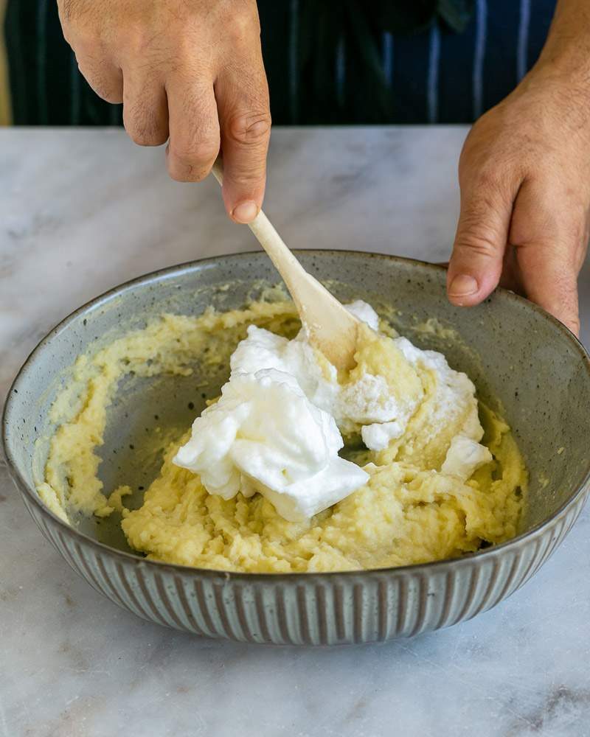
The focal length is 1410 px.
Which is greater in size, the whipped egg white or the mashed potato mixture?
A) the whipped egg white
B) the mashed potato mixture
B
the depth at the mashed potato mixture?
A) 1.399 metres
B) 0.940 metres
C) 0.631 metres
C
